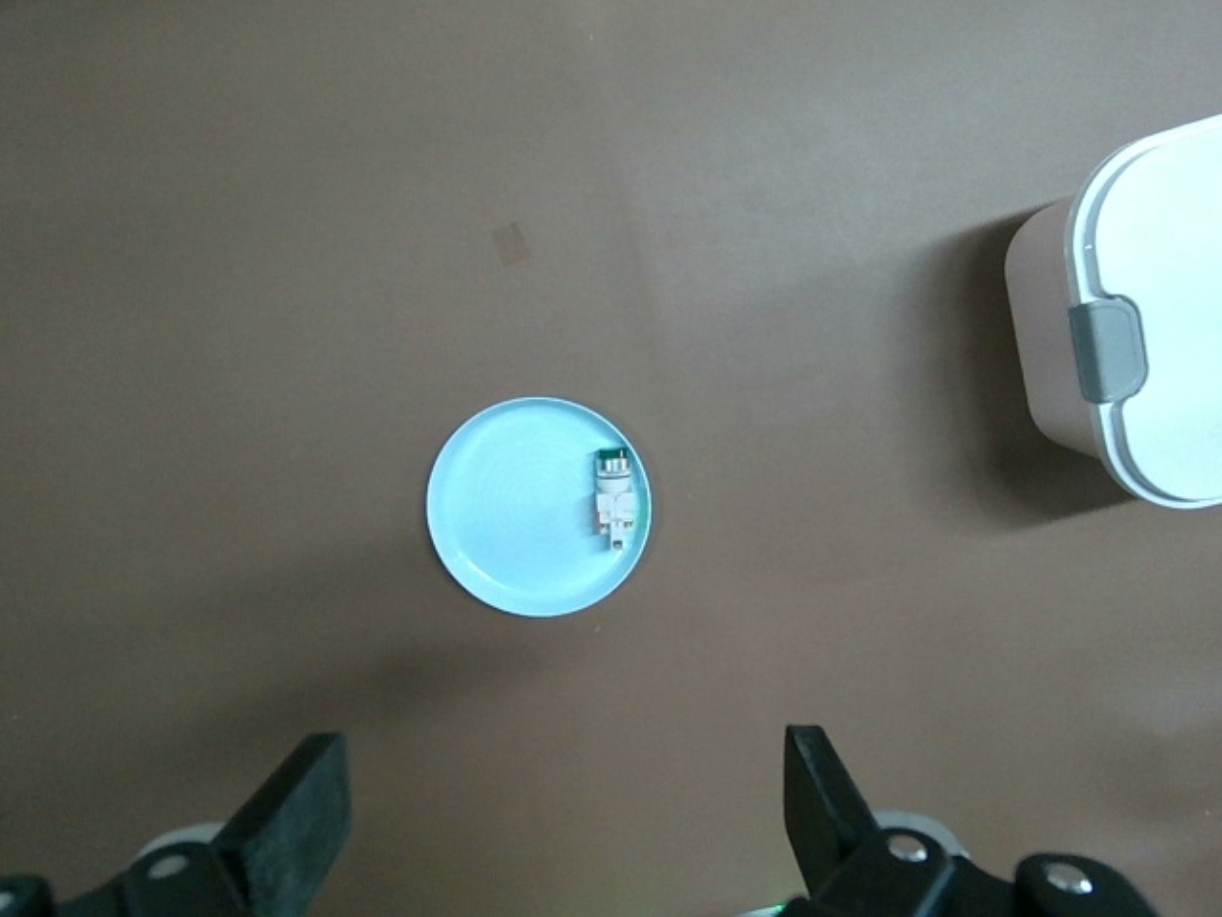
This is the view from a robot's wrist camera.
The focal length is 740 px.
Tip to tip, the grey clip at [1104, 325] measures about 6.3 centimetres.
